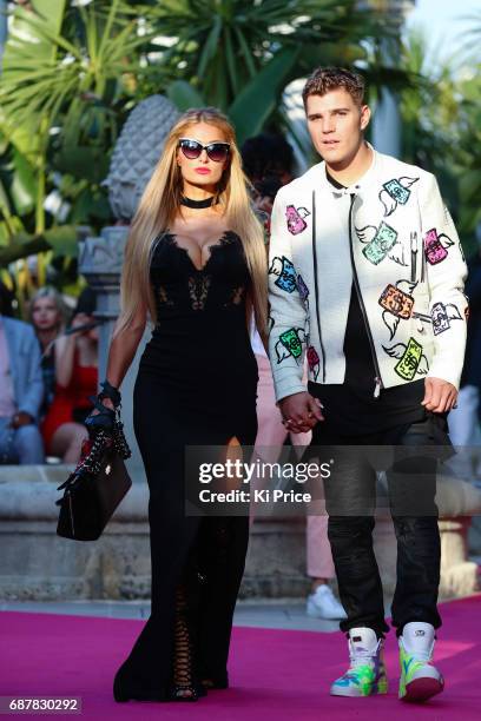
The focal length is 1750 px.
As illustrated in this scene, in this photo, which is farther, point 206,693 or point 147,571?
point 147,571

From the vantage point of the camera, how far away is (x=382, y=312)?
17.3ft

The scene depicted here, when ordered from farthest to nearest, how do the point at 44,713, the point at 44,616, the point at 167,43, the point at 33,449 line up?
the point at 167,43, the point at 33,449, the point at 44,616, the point at 44,713

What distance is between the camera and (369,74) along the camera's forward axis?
18.2m

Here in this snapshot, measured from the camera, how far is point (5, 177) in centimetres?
1781

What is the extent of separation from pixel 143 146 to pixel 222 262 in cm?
417

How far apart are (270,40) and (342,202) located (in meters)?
12.0

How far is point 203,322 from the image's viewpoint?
545 centimetres

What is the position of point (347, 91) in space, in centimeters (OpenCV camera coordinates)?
(33, -83, 538)

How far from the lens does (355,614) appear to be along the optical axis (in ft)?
17.5

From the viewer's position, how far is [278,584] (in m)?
8.34

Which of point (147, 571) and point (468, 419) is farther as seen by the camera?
point (468, 419)

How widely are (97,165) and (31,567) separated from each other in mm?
8518

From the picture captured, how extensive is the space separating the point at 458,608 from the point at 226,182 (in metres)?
3.31

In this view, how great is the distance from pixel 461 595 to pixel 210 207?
3716 millimetres

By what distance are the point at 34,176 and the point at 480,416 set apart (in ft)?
28.3

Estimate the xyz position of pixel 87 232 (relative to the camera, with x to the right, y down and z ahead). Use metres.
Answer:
(-1.30, -1.09, 14.84)

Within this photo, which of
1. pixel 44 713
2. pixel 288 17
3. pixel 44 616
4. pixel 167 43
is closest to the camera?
pixel 44 713

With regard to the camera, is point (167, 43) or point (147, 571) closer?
point (147, 571)

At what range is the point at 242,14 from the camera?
56.3ft

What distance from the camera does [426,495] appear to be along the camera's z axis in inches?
208

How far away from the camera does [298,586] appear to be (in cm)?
837

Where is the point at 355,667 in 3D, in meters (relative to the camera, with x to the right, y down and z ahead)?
(0.35, 0.94, 5.33)
